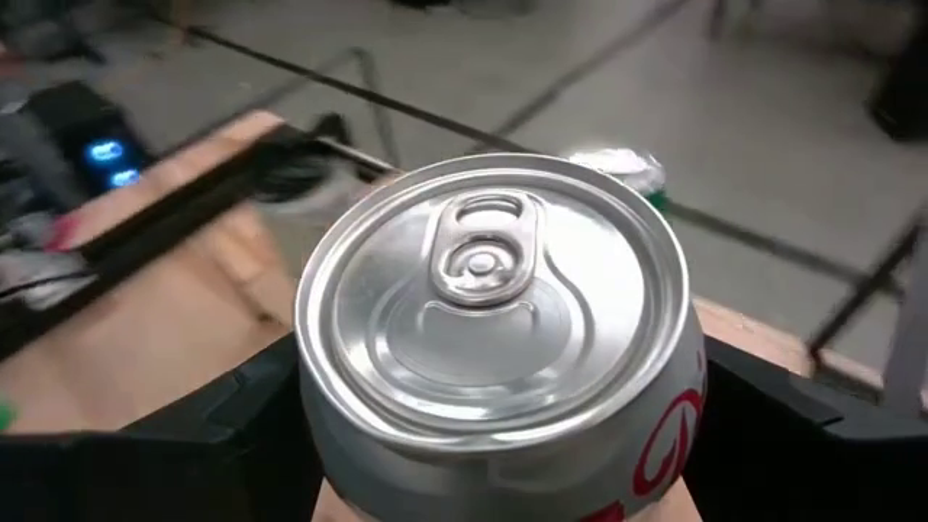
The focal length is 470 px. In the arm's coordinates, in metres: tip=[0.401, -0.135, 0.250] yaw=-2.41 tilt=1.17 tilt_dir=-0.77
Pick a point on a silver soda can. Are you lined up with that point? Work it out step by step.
Silver soda can: at (495, 290)
Spot straight below the gripper: (507, 337)
Offset right in the picture ≈ 0.000 m
Offset up in the picture ≈ -0.016 m (measured parallel to the ground, though from here the point appears above the landing spot)
Picture right, in the arm's axes = (cos(yaw), sin(yaw)) = (cos(-2.41), sin(-2.41)) = (-0.744, -0.668)
Picture up, in the arm's axes = (-sin(yaw), cos(yaw)) = (0.668, -0.744)
Move = offset right × picture right + offset up × picture up = 0.000 × (-0.744, -0.668) + (-0.016) × (0.668, -0.744) = (-0.011, 0.012) m
New position = tip + move = (0.401, -0.135) + (-0.011, 0.012) = (0.390, -0.123) m
Distance to move = √((-0.011)² + 0.012²) = 0.016 m
Lined up (within 0.02 m)? 0.016 < 0.02, so yes
